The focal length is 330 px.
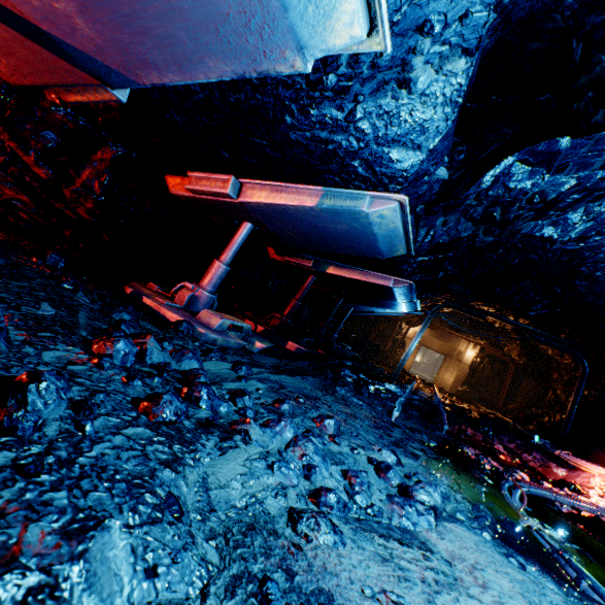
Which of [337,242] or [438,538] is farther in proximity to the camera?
[337,242]

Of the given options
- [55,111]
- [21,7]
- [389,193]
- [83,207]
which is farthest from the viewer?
[83,207]

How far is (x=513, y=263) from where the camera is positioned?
323 inches

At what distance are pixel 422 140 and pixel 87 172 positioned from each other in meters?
4.63

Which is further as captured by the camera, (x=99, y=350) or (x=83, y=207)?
(x=83, y=207)

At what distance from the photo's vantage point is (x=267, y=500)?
151cm

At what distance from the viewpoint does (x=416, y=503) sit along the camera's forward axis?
2.19 meters

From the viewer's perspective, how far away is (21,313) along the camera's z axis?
6.09 feet

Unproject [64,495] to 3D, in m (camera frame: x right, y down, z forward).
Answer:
(-0.68, 0.55, 0.92)

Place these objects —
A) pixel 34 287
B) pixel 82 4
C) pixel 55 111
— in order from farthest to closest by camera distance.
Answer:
pixel 55 111, pixel 34 287, pixel 82 4

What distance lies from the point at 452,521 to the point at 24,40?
419cm

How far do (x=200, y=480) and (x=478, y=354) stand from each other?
2434cm

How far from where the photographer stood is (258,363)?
402cm

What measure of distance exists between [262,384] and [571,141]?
4.69 m

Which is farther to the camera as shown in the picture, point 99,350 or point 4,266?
point 4,266

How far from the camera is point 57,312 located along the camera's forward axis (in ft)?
7.21

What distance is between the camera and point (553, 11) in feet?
10.5

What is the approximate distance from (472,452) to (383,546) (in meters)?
4.53

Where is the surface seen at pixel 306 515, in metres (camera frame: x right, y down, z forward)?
(0.02, 0.96, 1.46)

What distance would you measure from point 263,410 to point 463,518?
1686 millimetres

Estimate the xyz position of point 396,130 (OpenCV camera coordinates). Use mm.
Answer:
(770, -1409, 2756)

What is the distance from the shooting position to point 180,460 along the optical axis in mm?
1385

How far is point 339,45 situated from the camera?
5.44 feet
